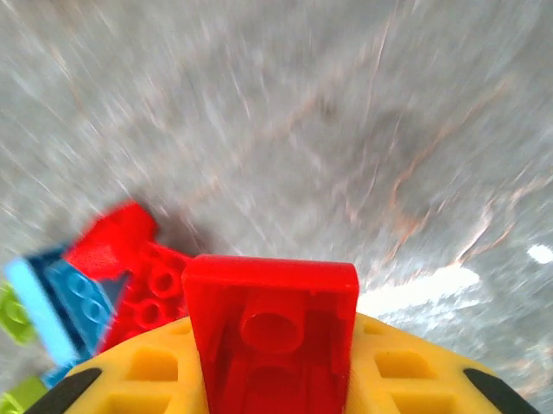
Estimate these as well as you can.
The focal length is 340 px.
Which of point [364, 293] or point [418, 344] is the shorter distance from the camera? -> point [418, 344]
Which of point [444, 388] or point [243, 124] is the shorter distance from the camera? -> point [444, 388]
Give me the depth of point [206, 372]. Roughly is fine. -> about 3 inches
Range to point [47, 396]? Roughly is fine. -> about 2 inches
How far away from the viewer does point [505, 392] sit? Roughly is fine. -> about 2 inches
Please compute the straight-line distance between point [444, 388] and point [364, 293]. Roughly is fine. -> about 4 inches
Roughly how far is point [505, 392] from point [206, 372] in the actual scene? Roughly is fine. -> about 2 inches
